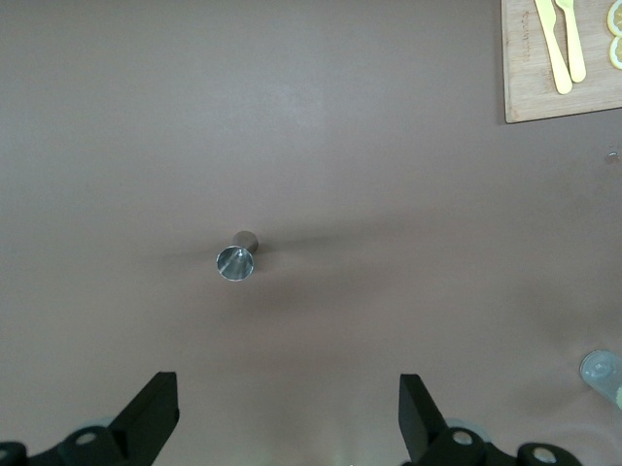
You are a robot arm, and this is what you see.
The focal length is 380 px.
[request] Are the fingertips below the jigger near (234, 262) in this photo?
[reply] yes
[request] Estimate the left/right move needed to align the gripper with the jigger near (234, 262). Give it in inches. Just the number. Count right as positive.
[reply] -3.7
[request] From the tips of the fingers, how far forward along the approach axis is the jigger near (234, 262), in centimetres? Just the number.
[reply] 33.4
